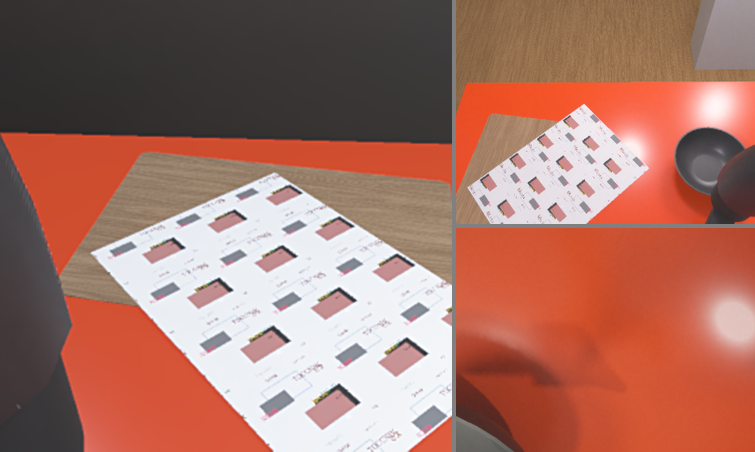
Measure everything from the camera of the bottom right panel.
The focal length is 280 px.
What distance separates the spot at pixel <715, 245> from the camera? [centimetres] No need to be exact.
I'd estimate 15 cm.
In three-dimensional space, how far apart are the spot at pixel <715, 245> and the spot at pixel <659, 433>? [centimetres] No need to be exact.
It's about 13 cm.
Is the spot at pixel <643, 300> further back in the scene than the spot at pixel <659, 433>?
No
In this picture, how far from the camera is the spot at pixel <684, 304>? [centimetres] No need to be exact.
Maybe 16 cm.
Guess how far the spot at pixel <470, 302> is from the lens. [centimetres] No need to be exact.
Looks like 15 cm.
